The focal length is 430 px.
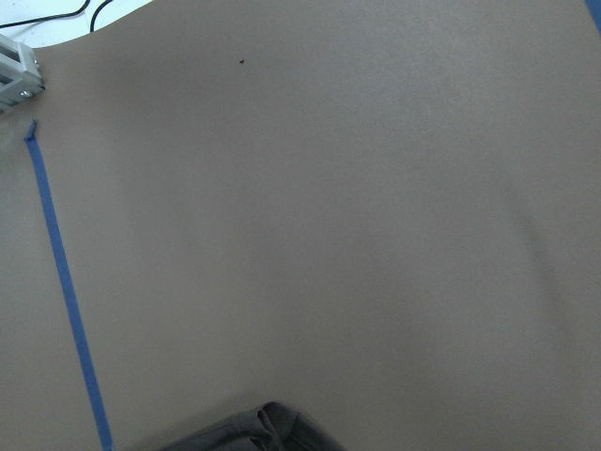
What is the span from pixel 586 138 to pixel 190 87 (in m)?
0.263

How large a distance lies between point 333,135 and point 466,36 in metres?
0.103

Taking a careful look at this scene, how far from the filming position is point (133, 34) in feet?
1.105

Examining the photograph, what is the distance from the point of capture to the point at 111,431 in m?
0.314

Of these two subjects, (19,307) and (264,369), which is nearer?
(264,369)

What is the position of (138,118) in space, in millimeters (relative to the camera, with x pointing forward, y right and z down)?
(330, -124, -80)

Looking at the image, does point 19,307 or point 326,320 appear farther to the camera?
point 19,307

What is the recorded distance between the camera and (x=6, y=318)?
1.135 feet

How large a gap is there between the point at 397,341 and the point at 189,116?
214 mm

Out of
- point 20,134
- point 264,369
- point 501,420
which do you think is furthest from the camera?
point 20,134

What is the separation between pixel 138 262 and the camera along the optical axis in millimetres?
321

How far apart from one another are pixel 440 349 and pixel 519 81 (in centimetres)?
17.0

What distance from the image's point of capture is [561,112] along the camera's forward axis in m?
0.258

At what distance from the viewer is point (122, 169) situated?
1.083 feet

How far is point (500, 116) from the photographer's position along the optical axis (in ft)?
0.873

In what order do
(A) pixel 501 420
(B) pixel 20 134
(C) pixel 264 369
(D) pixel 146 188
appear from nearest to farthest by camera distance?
(A) pixel 501 420 → (C) pixel 264 369 → (D) pixel 146 188 → (B) pixel 20 134

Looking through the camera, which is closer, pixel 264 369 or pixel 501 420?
pixel 501 420

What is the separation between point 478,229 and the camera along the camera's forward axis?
0.264m

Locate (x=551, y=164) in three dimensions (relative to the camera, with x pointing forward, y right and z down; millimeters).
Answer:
(257, 148, -35)

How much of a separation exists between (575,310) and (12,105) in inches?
17.10

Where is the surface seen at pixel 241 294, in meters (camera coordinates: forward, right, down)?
(0.299, -0.041, 0.048)

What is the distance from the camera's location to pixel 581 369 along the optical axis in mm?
245

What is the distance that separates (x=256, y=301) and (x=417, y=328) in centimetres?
10.6
